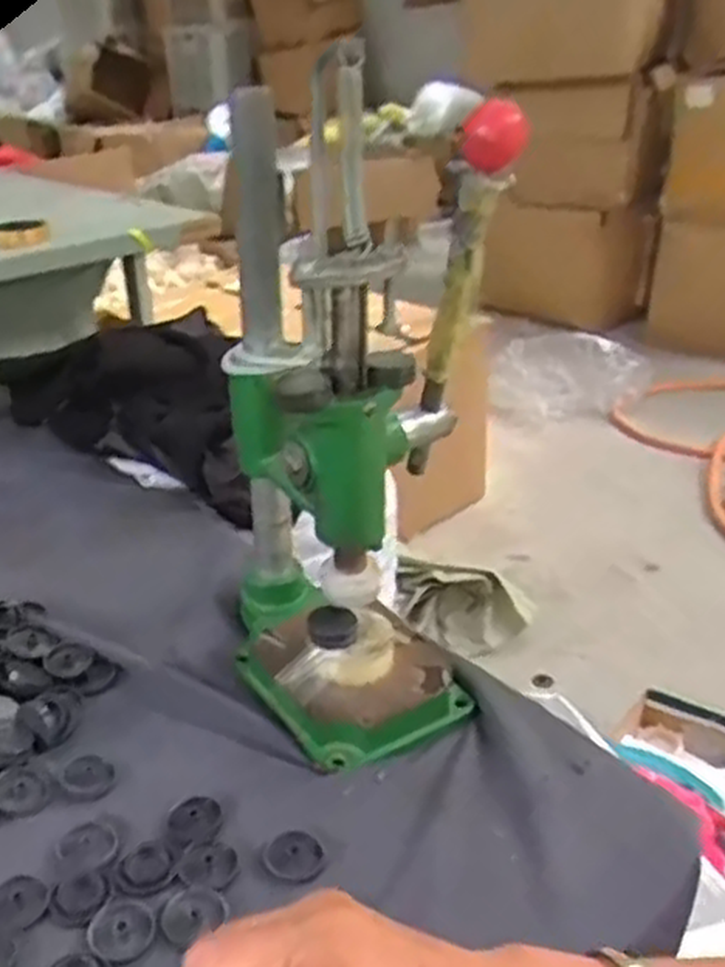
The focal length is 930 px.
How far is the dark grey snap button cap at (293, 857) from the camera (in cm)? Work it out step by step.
Opposite edges: (261, 857), (325, 857)
Actual size: about 3.5 cm
Apparent size = 325 - 261 = 64 px
Distance = focal length * actual size / apparent size = 930 * 3.5 / 64 = 50.9 cm
